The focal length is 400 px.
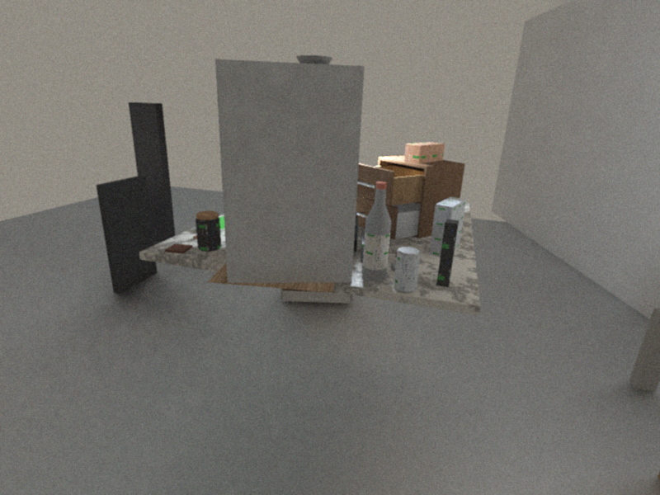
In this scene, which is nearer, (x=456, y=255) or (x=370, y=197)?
(x=456, y=255)

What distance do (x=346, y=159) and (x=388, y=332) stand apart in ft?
5.94

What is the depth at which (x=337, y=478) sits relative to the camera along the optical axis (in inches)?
63.92

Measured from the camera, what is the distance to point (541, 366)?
93.90 inches

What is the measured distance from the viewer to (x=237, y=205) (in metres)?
1.11

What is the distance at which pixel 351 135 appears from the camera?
107.8cm

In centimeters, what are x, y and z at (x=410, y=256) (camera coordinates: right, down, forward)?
(22.7, 2.4, 113.1)

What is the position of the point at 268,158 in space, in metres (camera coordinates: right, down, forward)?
(-0.165, -0.238, 1.079)

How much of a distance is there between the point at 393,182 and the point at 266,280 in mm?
632

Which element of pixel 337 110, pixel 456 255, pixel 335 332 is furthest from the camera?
pixel 335 332

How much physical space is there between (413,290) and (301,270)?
336 mm

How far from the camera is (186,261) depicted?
1358mm

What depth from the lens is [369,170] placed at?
1.59 m

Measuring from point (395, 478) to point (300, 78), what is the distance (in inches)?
60.59

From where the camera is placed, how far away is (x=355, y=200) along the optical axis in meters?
1.14

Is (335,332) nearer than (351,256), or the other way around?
(351,256)

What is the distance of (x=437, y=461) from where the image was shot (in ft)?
5.64
